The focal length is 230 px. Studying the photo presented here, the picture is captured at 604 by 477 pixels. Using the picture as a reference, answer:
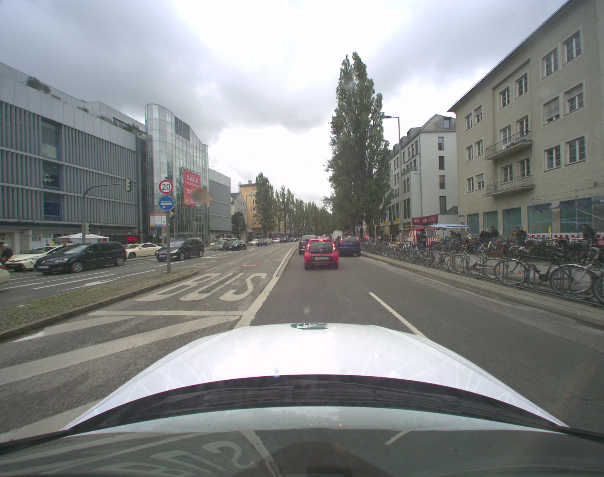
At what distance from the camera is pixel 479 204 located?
87.5 feet

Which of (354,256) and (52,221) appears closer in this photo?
(354,256)

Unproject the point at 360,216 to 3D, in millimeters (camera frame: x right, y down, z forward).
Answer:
(9168, -3402, 38105)

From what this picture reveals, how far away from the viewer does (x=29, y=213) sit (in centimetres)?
2759

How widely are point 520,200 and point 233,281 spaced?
2721cm

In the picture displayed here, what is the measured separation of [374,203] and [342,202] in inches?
258

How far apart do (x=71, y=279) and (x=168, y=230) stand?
3317 centimetres

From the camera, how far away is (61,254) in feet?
51.3

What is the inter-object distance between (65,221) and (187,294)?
1526 inches

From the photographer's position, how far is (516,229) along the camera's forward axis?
20793 millimetres

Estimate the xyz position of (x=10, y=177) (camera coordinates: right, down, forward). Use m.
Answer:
(-33.71, -6.73, 25.76)

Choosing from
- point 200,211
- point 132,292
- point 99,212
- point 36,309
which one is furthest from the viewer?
point 200,211

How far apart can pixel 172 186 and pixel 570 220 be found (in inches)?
1092

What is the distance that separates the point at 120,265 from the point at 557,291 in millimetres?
20598

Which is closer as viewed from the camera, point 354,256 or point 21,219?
point 354,256

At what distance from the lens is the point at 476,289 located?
6.28 metres

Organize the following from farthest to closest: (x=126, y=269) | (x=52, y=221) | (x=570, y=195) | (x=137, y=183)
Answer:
(x=52, y=221), (x=570, y=195), (x=126, y=269), (x=137, y=183)

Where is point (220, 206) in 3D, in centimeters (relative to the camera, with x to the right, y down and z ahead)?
(-2455, -872, 6501)

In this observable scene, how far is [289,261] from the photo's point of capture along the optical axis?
1398 centimetres

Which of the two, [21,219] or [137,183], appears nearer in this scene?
[137,183]

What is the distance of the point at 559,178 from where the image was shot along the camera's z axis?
1819 cm

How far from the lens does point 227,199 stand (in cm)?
6823

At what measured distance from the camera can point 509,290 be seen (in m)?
5.56
